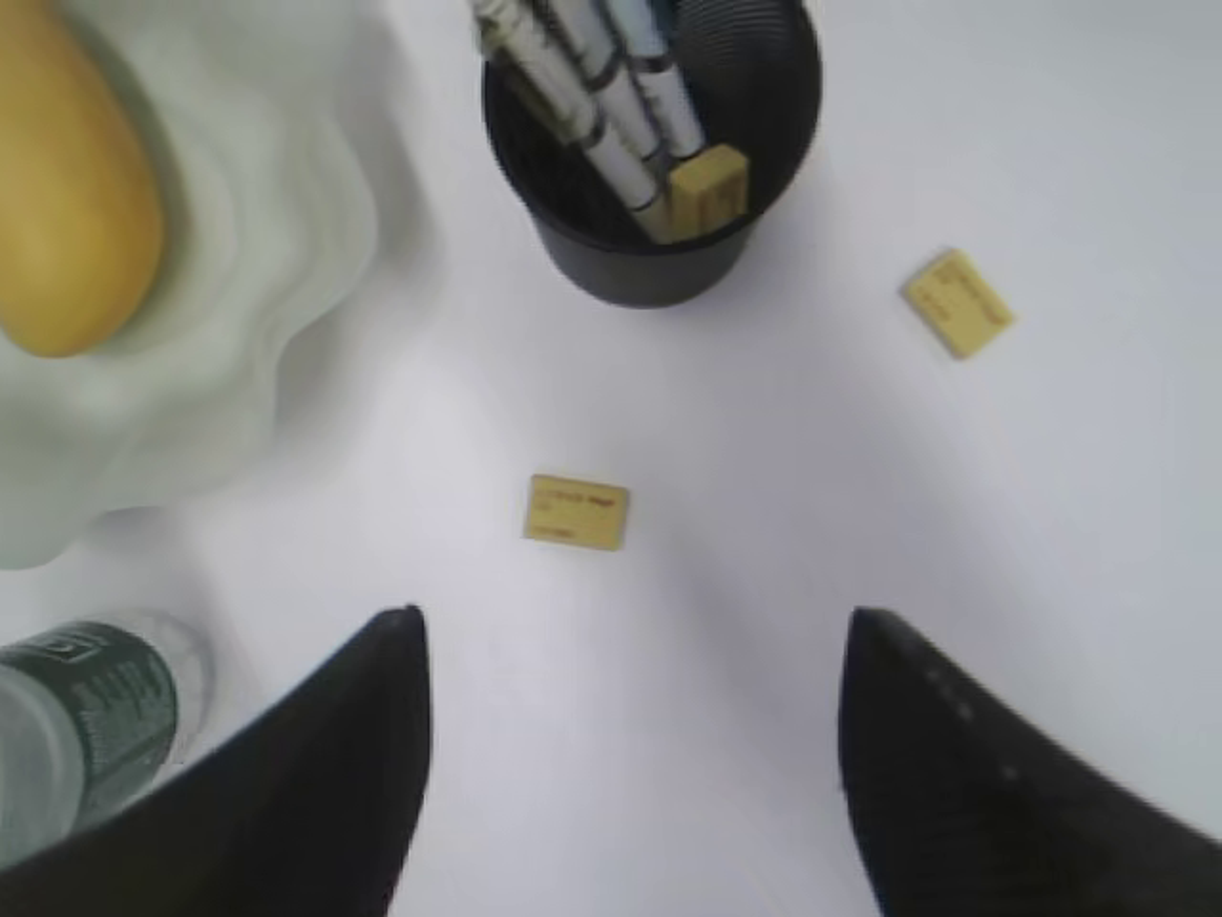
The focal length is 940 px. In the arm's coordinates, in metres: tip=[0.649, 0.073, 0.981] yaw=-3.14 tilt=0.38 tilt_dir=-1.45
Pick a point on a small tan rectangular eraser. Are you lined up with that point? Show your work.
Small tan rectangular eraser: at (579, 514)
Spot straight below the gripper: (646, 530)
Offset right in the image ≈ -0.023 m
Offset up in the image ≈ 0.006 m
Image right, in the arm's axes = (cos(yaw), sin(yaw)) = (cos(-3.14), sin(-3.14)) = (-1.000, -0.002)
Image up, in the arm's axes = (-sin(yaw), cos(yaw)) = (0.002, -1.000)
Move = offset right × image right + offset up × image up = -0.023 × (-1.000, -0.002) + 0.006 × (0.002, -1.000) = (0.023, -0.006) m
New position = tip + move = (0.649, 0.073) + (0.023, -0.006) = (0.672, 0.067) m
Length of the move = √(0.023² + (-0.006)²) = 0.024 m
Lined up (within 0.02 m)? 0.024 ≥ 0.02, so no
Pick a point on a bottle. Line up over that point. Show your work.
Bottle: at (104, 696)
Spot straight below the gripper: (646, 530)
Offset right in the image ≈ -0.145 m
Offset up in the image ≈ -0.039 m
Image right, in the arm's axes = (cos(yaw), sin(yaw)) = (cos(-3.14), sin(-3.14)) = (-1.000, -0.002)
Image up, in the arm's axes = (-sin(yaw), cos(yaw)) = (0.002, -1.000)
Move = offset right × image right + offset up × image up = -0.145 × (-1.000, -0.002) + (-0.039) × (0.002, -1.000) = (0.145, 0.039) m
New position = tip + move = (0.649, 0.073) + (0.145, 0.039) = (0.794, 0.112) m
Length of the move = √(0.145² + 0.039²) = 0.150 m
Lined up already (within 0.02 m)? 0.150 ≥ 0.02, so no
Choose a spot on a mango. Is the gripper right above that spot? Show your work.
Mango: at (83, 214)
Spot straight below the gripper: (646, 530)
Offset right in the image ≈ -0.167 m
Offset up in the image ≈ 0.096 m
Image right, in the arm's axes = (cos(yaw), sin(yaw)) = (cos(-3.14), sin(-3.14)) = (-1.000, -0.002)
Image up, in the arm's axes = (-sin(yaw), cos(yaw)) = (0.002, -1.000)
Move = offset right × image right + offset up × image up = -0.167 × (-1.000, -0.002) + 0.096 × (0.002, -1.000) = (0.167, -0.096) m
New position = tip + move = (0.649, 0.073) + (0.167, -0.096) = (0.816, -0.023) m
Length of the move = √(0.167² + (-0.096)²) = 0.193 m
Lined up (within 0.02 m)? 0.193 ≥ 0.02, so no
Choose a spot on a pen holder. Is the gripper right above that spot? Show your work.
Pen holder: at (745, 52)
Spot straight below the gripper: (646, 530)
Offset right in the image ≈ 0.025 m
Offset up in the image ≈ 0.138 m
Image right, in the arm's axes = (cos(yaw), sin(yaw)) = (cos(-3.14), sin(-3.14)) = (-1.000, -0.002)
Image up, in the arm's axes = (-sin(yaw), cos(yaw)) = (0.002, -1.000)
Move = offset right × image right + offset up × image up = 0.025 × (-1.000, -0.002) + 0.138 × (0.002, -1.000) = (-0.025, -0.138) m
New position = tip + move = (0.649, 0.073) + (-0.025, -0.138) = (0.624, -0.065) m
Length of the move = √((-0.025)² + (-0.138)²) = 0.140 m
Lined up (within 0.02 m)? 0.140 ≥ 0.02, so no
